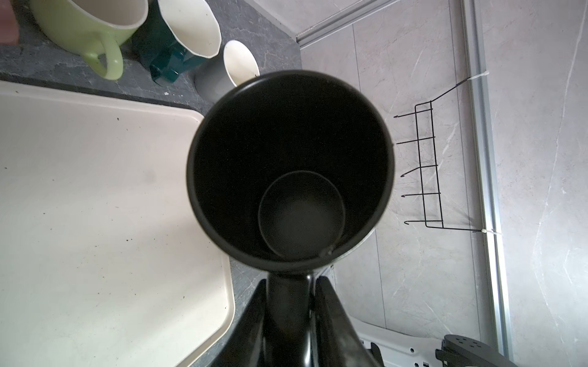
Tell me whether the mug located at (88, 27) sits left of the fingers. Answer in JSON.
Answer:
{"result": true}
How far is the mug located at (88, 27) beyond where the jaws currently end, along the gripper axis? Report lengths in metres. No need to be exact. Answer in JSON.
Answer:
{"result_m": 0.17}
